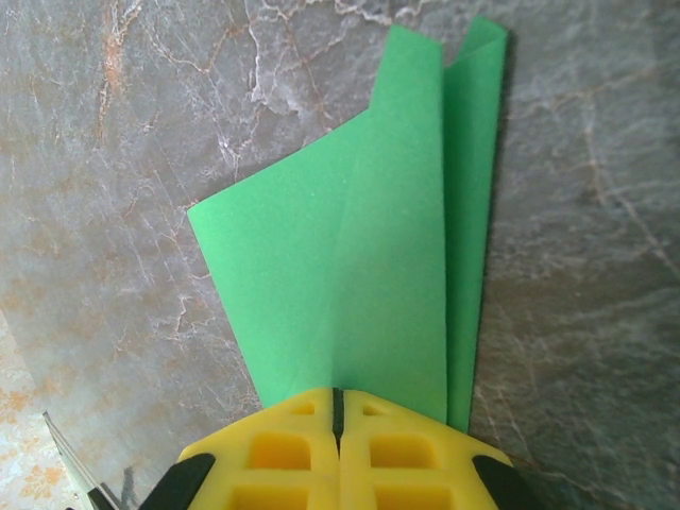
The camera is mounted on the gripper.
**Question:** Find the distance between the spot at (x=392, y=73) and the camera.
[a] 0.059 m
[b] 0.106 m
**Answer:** a

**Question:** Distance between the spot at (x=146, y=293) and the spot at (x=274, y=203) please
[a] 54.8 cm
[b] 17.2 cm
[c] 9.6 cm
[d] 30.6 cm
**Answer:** c

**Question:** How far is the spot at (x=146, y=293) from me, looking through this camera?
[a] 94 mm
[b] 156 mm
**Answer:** b

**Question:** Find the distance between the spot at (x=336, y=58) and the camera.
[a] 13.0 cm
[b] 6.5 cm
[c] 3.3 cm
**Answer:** b

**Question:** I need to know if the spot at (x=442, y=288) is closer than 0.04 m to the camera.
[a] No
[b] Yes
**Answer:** a

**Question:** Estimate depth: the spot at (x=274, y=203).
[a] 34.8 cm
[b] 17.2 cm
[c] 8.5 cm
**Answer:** c

